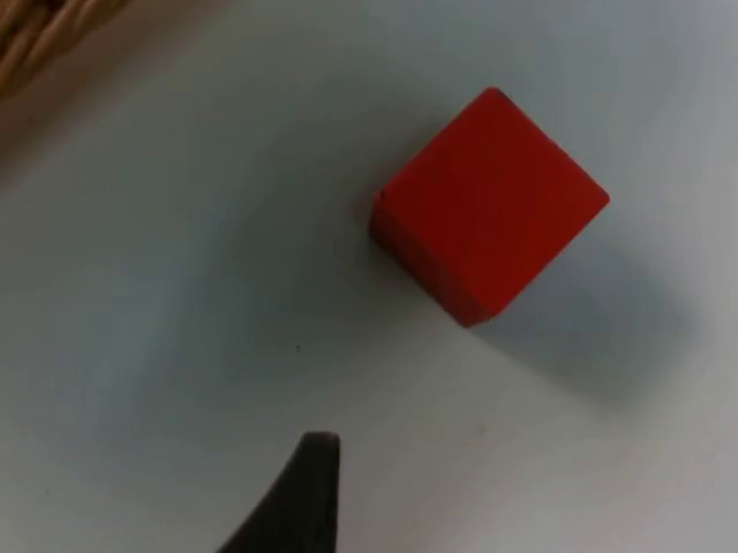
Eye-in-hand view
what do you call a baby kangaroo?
a joey

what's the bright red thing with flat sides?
a cube-shaped block

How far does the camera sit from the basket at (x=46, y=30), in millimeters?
228 mm.

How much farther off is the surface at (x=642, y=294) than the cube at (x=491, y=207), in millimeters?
52 mm.

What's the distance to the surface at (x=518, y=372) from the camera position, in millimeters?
240 mm.

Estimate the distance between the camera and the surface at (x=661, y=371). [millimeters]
243 mm.

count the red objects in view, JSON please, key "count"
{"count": 1}

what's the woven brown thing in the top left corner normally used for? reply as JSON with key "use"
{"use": "holding or storing things"}

